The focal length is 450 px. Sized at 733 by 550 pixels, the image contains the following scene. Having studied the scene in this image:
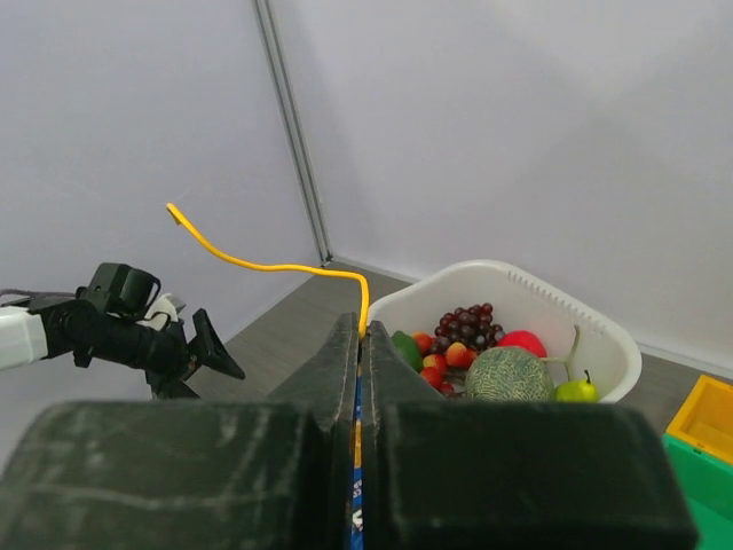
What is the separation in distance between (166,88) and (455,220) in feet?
1.896

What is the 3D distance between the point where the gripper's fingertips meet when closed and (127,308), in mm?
508

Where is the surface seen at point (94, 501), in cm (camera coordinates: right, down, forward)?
(-1.9, 1.5, 3.0)

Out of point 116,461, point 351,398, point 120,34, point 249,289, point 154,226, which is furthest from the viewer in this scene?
point 249,289

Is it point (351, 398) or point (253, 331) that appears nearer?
point (351, 398)

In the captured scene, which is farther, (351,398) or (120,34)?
(120,34)

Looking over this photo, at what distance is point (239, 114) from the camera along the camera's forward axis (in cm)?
90.4

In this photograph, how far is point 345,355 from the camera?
0.350 ft

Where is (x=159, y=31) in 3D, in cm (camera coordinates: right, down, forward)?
(-35.3, -41.2, 75.2)

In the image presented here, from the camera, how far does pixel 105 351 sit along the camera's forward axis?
0.534 meters

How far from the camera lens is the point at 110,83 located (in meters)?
0.714

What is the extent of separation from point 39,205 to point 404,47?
2.083 ft

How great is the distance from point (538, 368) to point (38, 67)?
2.698 feet

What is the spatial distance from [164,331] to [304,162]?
1.834 feet

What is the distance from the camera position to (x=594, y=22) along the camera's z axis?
0.571m

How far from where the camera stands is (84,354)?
0.515m

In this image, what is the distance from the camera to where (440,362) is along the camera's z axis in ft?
2.296

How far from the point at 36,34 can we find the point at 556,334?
0.870 m

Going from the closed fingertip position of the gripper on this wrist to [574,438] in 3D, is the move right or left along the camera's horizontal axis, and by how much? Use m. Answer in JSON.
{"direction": "right", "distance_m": 0.018}

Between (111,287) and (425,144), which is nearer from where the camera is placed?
(111,287)

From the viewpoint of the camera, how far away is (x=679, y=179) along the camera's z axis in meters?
0.602

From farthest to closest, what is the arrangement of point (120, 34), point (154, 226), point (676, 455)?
point (154, 226) > point (120, 34) > point (676, 455)

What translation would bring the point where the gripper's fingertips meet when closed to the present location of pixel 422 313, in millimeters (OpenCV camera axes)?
(94, 48, 615)

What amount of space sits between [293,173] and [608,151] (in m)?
0.664

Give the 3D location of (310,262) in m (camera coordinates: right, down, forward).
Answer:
(-0.149, -0.030, 1.168)

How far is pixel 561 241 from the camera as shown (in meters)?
0.760

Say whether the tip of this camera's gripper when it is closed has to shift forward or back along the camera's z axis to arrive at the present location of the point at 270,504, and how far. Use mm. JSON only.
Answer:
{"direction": "back", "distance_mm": 116}
